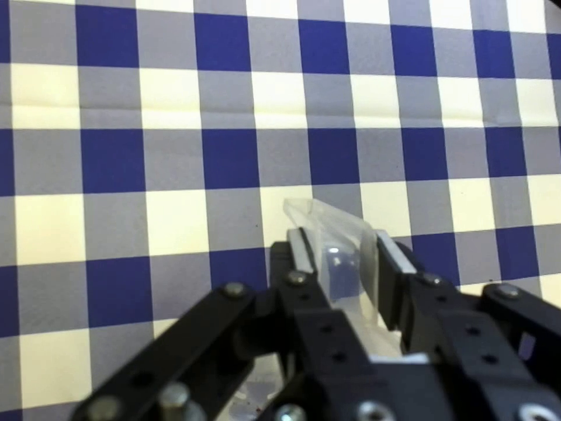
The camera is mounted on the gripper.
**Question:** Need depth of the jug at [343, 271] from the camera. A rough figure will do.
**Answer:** Approximately 16 cm

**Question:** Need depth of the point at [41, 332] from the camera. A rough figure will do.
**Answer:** Approximately 27 cm

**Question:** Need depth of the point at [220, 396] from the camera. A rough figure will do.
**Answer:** Approximately 11 cm

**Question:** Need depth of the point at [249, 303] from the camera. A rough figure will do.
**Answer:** Approximately 11 cm

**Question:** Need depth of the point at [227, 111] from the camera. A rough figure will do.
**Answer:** Approximately 32 cm

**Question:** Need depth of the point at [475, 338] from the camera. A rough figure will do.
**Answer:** Approximately 10 cm

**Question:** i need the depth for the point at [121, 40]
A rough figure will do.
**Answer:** Approximately 30 cm

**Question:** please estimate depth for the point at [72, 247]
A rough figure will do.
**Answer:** Approximately 28 cm

